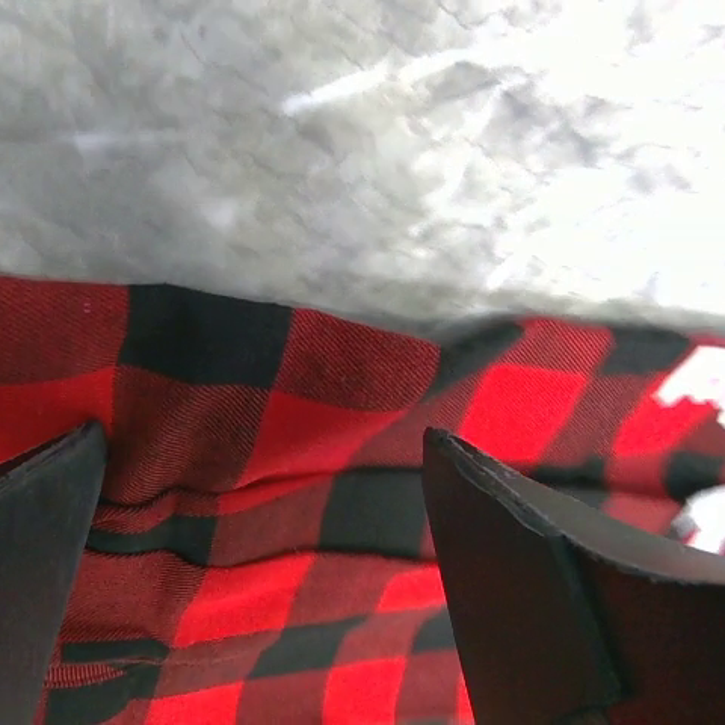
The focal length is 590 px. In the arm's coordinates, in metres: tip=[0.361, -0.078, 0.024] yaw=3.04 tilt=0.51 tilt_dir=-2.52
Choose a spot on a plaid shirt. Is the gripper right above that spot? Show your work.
Plaid shirt: pixel (259, 582)
Going straight down, the gripper lands at: (249, 421)
Error right in the picture ≈ 0.000 m
Error up in the picture ≈ -0.062 m
Picture right, in the arm's axes = (cos(yaw), sin(yaw)) = (cos(3.04), sin(3.04)) = (-0.995, 0.101)
Picture up, in the arm's axes = (-sin(yaw), cos(yaw)) = (-0.101, -0.995)
Move = error right × picture right + error up × picture up = 0.000 × (-0.995, 0.101) + (-0.062) × (-0.101, -0.995) = (0.006, 0.062) m
Target = tip + move = (0.361, -0.078) + (0.006, 0.062) = (0.367, -0.016) m
Length of the move = √(0.006² + 0.062²) = 0.062 m
Lined up (within 0.02 m)? 0.062 ≥ 0.02, so no
